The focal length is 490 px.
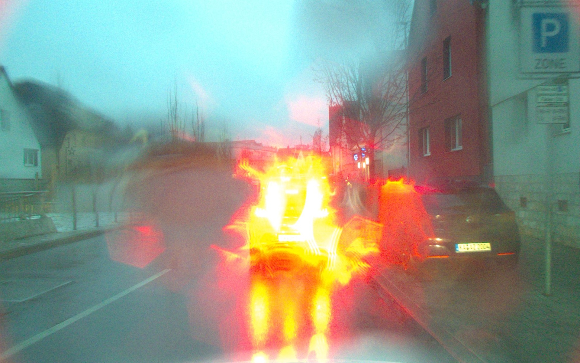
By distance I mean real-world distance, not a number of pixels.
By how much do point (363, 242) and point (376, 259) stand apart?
2.82m

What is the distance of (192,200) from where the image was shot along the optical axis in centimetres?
2822

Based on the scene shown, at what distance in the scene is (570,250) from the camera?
985 centimetres

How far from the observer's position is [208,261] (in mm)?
9648

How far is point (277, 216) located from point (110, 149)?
58.8 metres

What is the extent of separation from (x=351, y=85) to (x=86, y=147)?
46.3m

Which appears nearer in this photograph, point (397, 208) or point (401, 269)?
point (401, 269)

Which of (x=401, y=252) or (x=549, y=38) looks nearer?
(x=549, y=38)

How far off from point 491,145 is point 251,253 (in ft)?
30.2

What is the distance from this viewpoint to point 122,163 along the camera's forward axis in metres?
78.5

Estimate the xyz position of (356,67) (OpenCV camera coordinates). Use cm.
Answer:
(168, -288, 1330)

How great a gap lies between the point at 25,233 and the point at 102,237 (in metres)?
2.21

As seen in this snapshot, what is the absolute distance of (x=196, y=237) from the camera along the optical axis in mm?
13710

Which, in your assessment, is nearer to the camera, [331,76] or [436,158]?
[331,76]

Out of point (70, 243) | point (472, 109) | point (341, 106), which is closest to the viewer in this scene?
point (70, 243)

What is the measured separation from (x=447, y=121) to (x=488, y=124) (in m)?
3.17

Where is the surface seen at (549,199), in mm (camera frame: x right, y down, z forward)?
(5691, 448, 10895)

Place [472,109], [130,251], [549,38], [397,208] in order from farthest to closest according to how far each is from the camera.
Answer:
[472,109] > [130,251] > [397,208] > [549,38]

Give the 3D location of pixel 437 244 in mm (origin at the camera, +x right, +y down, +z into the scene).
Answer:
(2143, 945, 7328)

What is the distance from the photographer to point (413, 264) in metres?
7.68

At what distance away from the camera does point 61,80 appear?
23567 millimetres

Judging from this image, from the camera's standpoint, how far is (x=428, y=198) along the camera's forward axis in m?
7.63

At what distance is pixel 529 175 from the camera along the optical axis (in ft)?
39.1
